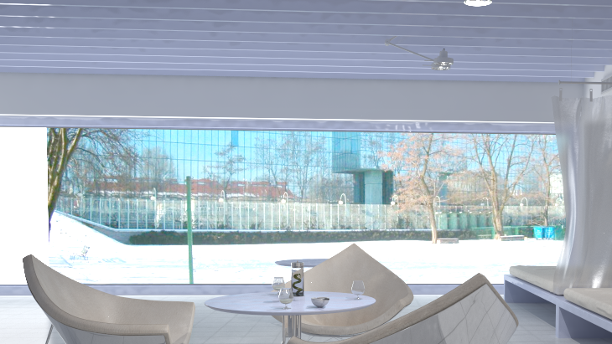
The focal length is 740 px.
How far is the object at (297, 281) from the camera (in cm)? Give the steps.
Opposite edges: (297, 260), (297, 296)
Real size ≈ 18.0 cm
Apparent size = 296 - 260 = 36 px
Distance from the camera = focal length × real size / apparent size = 740 × 18.0 / 36 = 370.0 cm
